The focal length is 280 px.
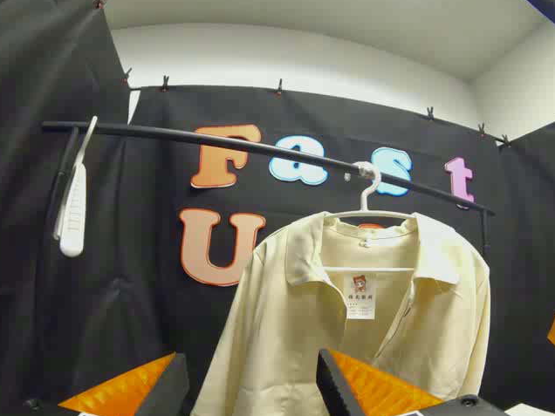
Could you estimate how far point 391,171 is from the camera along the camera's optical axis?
1136mm

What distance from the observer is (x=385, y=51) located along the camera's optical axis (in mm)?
1962

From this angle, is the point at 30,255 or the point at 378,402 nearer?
the point at 378,402

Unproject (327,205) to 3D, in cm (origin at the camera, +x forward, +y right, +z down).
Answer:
(108.3, 19.7, -1.3)

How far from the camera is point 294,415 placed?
360 mm

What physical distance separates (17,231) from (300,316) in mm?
680

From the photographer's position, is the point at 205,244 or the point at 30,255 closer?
the point at 30,255

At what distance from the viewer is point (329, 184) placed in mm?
1106

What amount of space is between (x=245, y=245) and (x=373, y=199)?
565 millimetres

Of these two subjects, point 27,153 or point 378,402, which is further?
point 27,153

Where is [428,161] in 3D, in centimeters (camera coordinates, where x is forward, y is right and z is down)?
(116.0, 71.2, -25.5)

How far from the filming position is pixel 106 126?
1.131 ft

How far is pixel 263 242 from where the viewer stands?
0.47 meters

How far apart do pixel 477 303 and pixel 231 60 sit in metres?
2.04

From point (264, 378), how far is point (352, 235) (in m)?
0.31

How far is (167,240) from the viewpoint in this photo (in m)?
1.02

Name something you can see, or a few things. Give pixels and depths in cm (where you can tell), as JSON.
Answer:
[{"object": "cream shirt", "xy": [358, 338], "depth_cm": 39.7}, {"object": "paper tag", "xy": [361, 296], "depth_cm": 41.1}, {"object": "white hanger", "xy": [364, 211]}, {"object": "black rail", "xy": [253, 146], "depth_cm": 41.2}]

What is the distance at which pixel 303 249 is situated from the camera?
42.6cm
